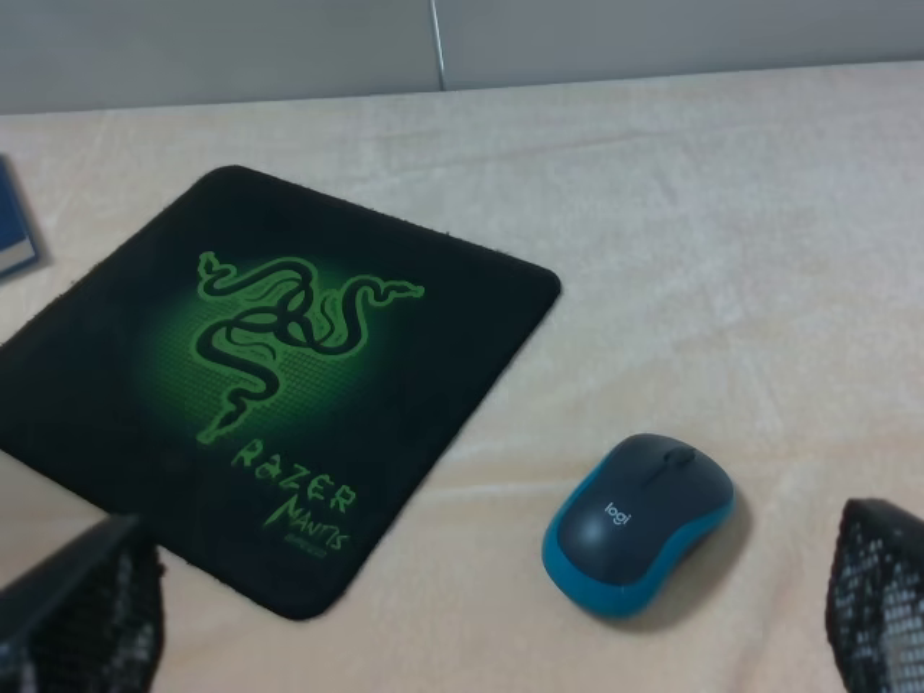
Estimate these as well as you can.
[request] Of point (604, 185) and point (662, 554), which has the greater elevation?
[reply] point (662, 554)
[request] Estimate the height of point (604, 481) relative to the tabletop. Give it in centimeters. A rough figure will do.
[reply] 4
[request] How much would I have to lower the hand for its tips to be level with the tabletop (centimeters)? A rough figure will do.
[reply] 25
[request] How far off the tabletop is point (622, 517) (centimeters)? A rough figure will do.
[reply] 4
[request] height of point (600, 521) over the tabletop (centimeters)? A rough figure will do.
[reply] 4
